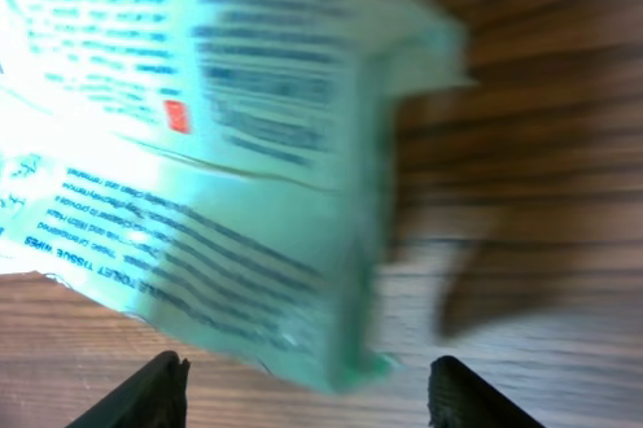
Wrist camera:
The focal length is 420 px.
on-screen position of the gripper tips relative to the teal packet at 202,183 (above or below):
below
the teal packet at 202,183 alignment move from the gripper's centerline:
0.025 m left and 0.041 m up
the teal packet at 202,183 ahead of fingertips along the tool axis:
0.013 m
